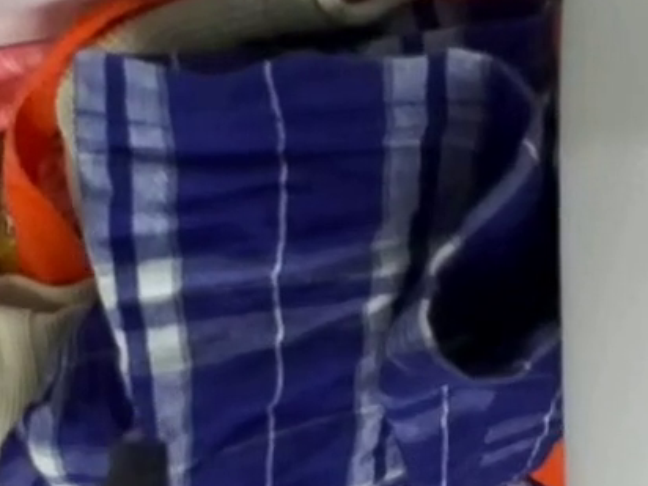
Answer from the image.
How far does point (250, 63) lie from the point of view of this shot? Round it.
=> 0.22 m
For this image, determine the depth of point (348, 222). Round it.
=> 0.24 m
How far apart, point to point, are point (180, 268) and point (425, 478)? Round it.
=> 0.09 m
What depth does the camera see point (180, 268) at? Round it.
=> 0.23 m
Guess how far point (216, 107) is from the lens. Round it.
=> 0.22 m
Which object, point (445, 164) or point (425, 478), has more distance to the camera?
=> point (425, 478)
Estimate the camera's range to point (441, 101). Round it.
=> 0.23 m
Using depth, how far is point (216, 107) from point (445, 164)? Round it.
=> 0.05 m
